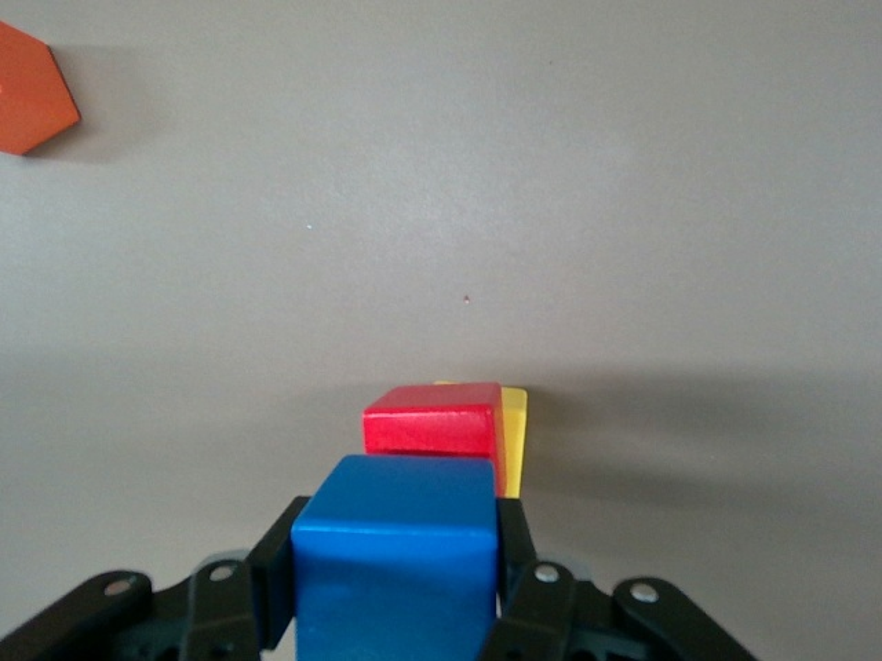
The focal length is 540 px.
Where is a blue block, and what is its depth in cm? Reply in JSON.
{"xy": [393, 540], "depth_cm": 12.3}
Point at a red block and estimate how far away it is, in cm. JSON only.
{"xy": [451, 419], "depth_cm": 18.1}
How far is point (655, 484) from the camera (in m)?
0.277
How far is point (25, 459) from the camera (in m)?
0.340
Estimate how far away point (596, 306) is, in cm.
27.4
